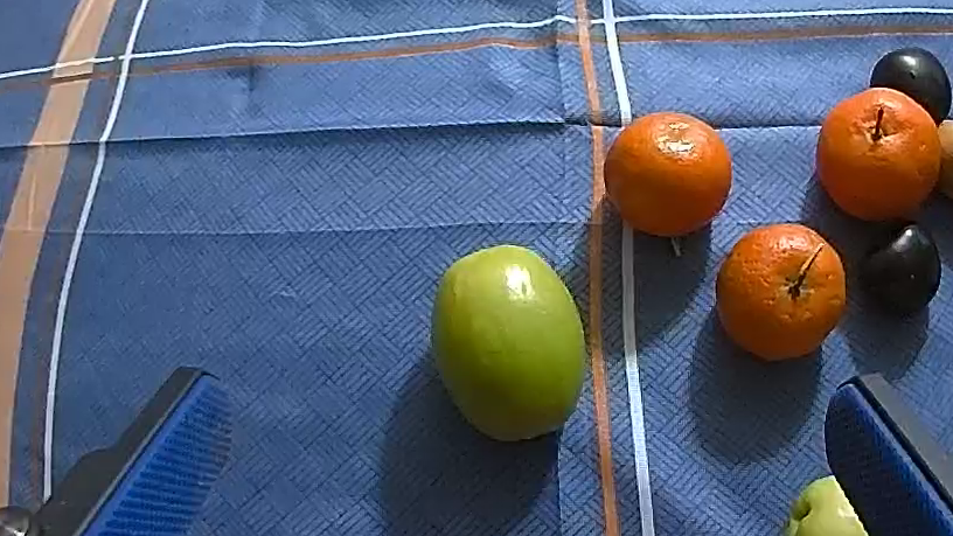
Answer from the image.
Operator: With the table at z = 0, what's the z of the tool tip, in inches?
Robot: around 2.8 inches
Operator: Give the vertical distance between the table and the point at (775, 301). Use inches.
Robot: around 1.0 inches
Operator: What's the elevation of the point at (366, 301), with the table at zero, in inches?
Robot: around 0.0 inches
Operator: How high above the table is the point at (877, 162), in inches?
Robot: around 1.1 inches
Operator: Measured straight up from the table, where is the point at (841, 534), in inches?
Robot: around 1.1 inches
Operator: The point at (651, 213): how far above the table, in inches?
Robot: around 0.7 inches
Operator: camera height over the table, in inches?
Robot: around 8.0 inches
